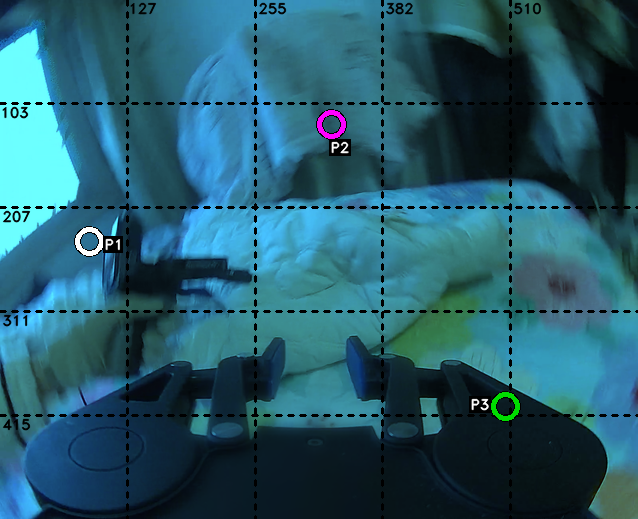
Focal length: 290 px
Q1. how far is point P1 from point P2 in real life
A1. 1236 millimeters

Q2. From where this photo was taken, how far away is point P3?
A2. 57 millimeters

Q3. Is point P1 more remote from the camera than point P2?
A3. Yes

